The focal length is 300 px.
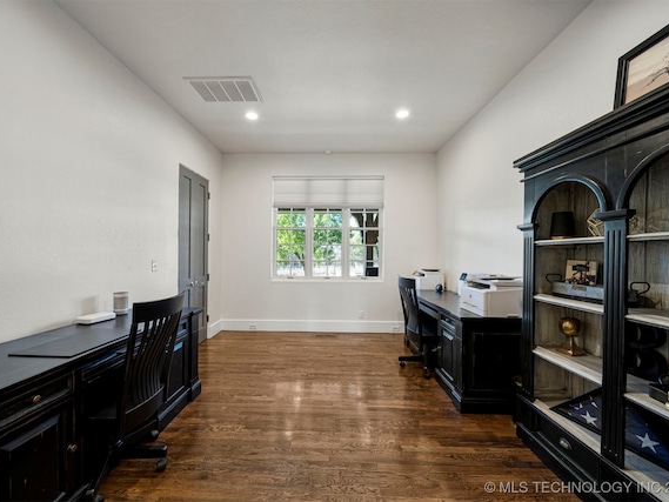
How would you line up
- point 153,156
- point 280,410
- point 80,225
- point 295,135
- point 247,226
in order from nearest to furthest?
point 80,225, point 280,410, point 153,156, point 295,135, point 247,226

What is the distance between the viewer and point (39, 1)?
6.20 ft

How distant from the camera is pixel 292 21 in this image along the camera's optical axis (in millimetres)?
2189

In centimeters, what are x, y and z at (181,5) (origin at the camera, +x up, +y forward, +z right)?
(168, 204, -105)

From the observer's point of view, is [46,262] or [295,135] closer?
[46,262]

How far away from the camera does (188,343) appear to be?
2.72 metres

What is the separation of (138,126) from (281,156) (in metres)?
2.45

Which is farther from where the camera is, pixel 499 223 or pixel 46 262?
pixel 499 223

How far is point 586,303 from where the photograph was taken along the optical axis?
73.1 inches

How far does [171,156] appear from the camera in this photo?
343 cm

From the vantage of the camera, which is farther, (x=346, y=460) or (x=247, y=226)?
(x=247, y=226)

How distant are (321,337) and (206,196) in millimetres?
2753

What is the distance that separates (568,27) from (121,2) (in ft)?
10.3

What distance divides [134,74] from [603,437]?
437 centimetres

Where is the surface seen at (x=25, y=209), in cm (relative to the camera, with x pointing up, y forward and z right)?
(25, 179, -189)

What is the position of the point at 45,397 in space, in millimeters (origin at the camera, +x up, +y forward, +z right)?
(-684, 1366, -1348)

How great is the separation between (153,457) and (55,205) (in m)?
1.80

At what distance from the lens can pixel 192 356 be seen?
9.09 feet

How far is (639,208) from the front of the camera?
1.73 metres

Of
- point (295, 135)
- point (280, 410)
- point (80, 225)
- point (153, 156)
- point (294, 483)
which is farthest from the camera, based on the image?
point (295, 135)

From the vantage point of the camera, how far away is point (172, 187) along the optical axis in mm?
3457

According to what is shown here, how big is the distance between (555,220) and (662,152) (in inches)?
32.8

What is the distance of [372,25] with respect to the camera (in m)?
2.24
